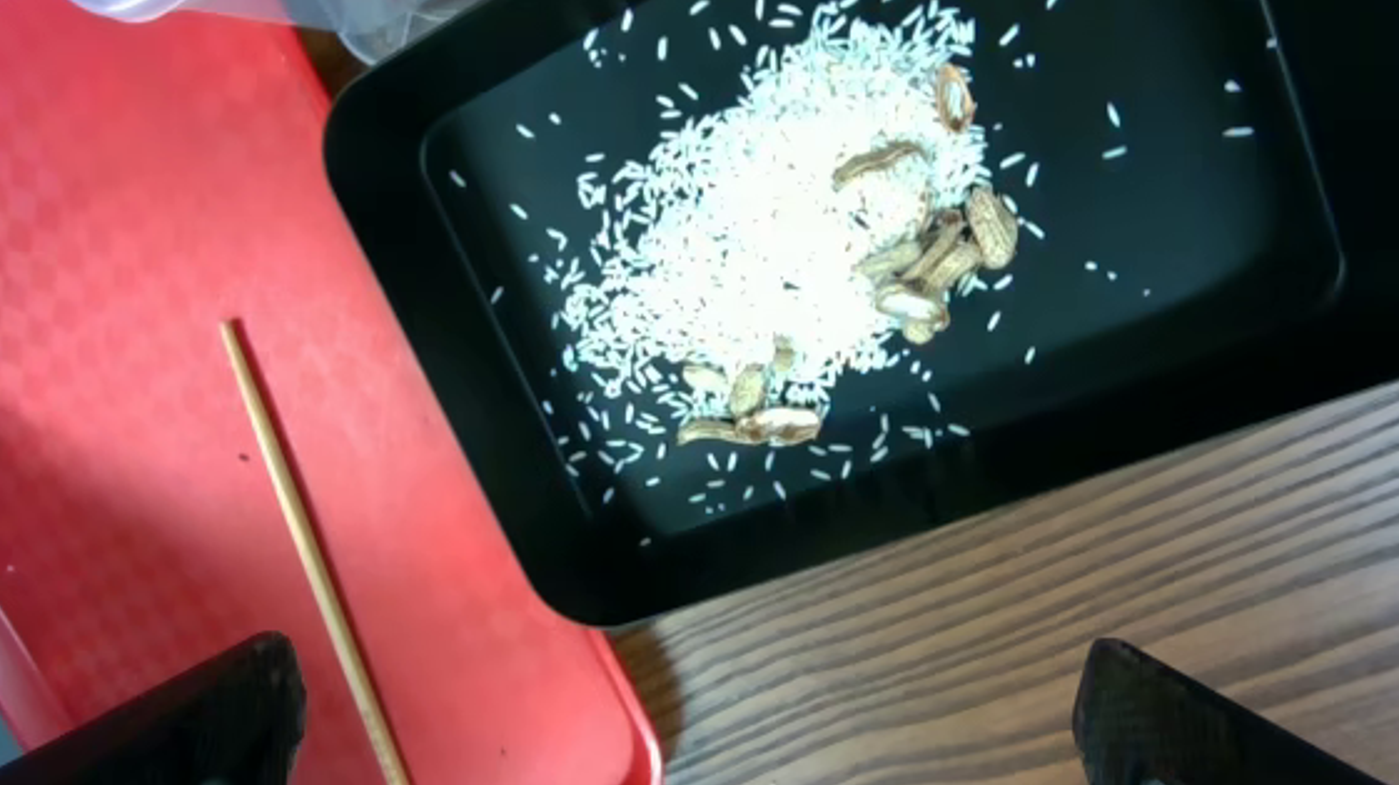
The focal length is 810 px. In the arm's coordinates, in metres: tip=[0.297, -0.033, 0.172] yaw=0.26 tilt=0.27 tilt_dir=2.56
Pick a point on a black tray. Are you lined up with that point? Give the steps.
Black tray: at (1290, 245)
Going straight down, the gripper lands at: (790, 365)
Offset right in the image ≈ 0.141 m
Offset up in the image ≈ 0.041 m
Image right, in the arm's axes = (cos(yaw), sin(yaw)) = (cos(0.26), sin(0.26)) = (0.966, 0.257)
Image up, in the arm's axes = (-sin(yaw), cos(yaw)) = (-0.257, 0.966)
Move = offset right × image right + offset up × image up = 0.141 × (0.966, 0.257) + 0.041 × (-0.257, 0.966) = (0.126, 0.076) m
Goal = tip + move = (0.297, -0.033) + (0.126, 0.076) = (0.423, 0.043) m
Length of the move = √(0.126² + 0.076²) = 0.147 m
Lined up (within 0.02 m)? 0.147 ≥ 0.02, so no
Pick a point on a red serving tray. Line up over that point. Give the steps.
Red serving tray: at (123, 218)
Going straight down, the gripper lands at: (790, 365)
Offset right in the image ≈ -0.256 m
Offset up in the image ≈ 0.045 m
Image right, in the arm's axes = (cos(yaw), sin(yaw)) = (cos(0.26), sin(0.26)) = (0.966, 0.257)
Image up, in the arm's axes = (-sin(yaw), cos(yaw)) = (-0.257, 0.966)
Move = offset right × image right + offset up × image up = -0.256 × (0.966, 0.257) + 0.045 × (-0.257, 0.966) = (-0.259, -0.022) m
Goal = tip + move = (0.297, -0.033) + (-0.259, -0.022) = (0.038, -0.055) m
Length of the move = √((-0.259)² + (-0.022)²) = 0.260 m
Lined up before moving (within 0.02 m)? 0.260 ≥ 0.02, so no
